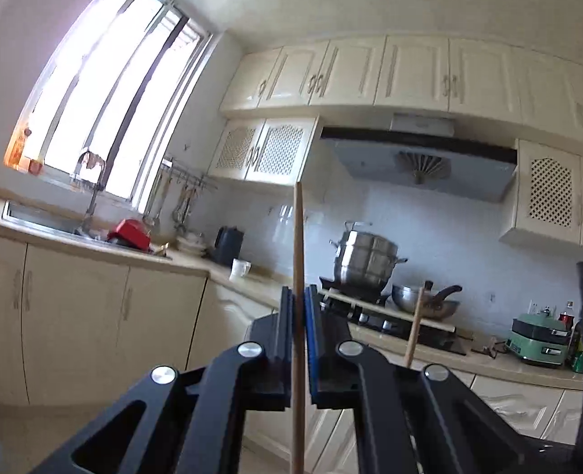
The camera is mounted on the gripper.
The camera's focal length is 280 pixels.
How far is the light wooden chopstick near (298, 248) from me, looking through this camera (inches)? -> Looks like 5.3 in.
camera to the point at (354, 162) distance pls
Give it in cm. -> Looks like 140.1 cm.
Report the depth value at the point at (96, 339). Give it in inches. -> It's roughly 32.0 in from the lens.
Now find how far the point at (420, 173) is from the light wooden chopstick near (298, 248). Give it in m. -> Around 1.278 m, point to point.
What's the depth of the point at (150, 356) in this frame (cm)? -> Maybe 105.0 cm.
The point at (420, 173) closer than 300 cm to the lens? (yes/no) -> Yes
